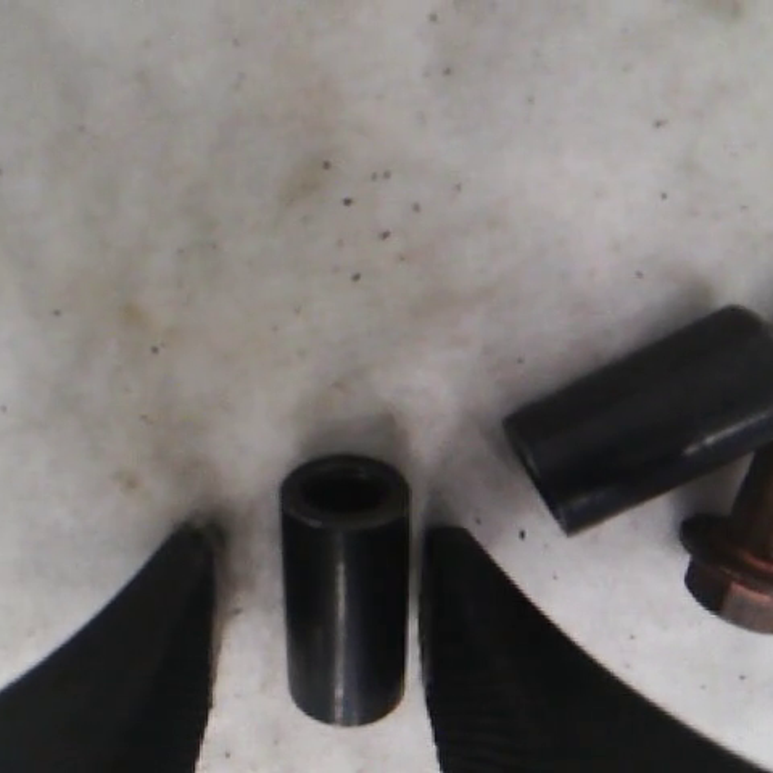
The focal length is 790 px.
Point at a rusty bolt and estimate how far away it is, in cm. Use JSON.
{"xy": [760, 549], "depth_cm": 11.2}
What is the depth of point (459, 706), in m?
0.100
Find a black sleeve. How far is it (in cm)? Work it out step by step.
Pixel: (345, 588)
Edge pixels: (344, 454), (344, 725)
Size in the image = 725 - 454 = 271 px
True size: about 3.8 cm
Distance from the camera = focal length * true size / size in the image = 790 * 3.8 / 271 = 11.1 cm
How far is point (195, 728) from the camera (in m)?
0.103
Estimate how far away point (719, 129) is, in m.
0.100
